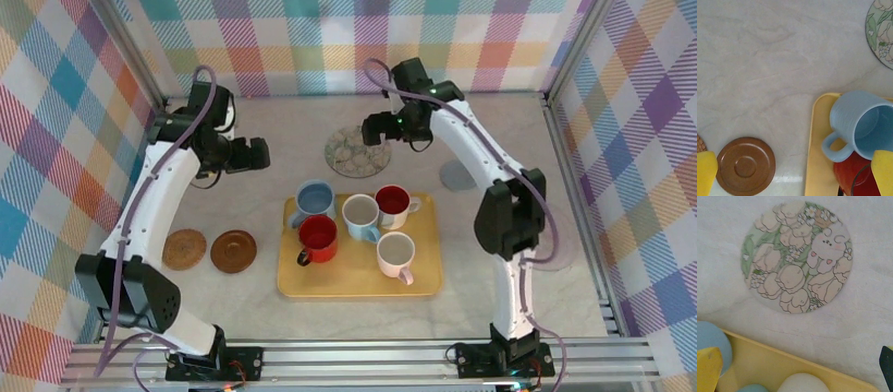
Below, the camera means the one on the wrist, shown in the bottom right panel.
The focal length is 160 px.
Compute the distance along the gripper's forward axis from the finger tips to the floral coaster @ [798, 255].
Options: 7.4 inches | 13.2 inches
7.4 inches
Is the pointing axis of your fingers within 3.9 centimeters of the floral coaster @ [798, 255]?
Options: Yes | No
Yes
